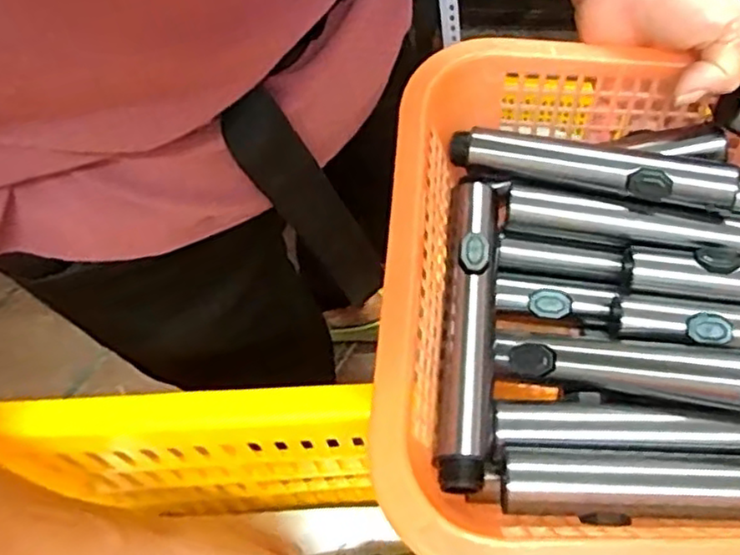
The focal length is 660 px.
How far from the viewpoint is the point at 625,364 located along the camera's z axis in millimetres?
293

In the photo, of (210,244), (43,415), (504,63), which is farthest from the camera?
(210,244)

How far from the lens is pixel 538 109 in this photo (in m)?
0.35

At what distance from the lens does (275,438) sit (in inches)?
15.29

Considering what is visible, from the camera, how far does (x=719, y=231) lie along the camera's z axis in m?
0.32

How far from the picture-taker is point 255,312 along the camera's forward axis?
483 millimetres

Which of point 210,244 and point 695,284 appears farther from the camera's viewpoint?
point 210,244

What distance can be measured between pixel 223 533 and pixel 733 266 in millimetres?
328

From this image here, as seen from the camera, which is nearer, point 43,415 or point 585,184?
point 585,184

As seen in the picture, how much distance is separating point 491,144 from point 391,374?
0.473 feet

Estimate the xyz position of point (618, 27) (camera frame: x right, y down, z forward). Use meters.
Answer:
(0.130, -0.131, 0.318)

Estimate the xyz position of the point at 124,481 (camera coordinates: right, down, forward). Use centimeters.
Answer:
(-14.0, 12.0, 45.0)

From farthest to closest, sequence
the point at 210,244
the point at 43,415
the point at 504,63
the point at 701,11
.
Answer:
1. the point at 210,244
2. the point at 43,415
3. the point at 504,63
4. the point at 701,11

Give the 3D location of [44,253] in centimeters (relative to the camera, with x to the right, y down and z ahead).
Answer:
(-15.9, -1.5, 37.9)

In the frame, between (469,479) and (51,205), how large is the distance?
0.24m

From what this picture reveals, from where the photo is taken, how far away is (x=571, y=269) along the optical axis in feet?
1.13

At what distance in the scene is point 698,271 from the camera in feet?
1.02

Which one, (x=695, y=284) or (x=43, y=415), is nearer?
(x=695, y=284)

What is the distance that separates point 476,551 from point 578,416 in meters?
0.09

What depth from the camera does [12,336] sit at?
50.18 inches

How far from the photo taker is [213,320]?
48.8 centimetres

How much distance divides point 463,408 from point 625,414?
74mm

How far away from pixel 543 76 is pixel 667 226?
0.343ft
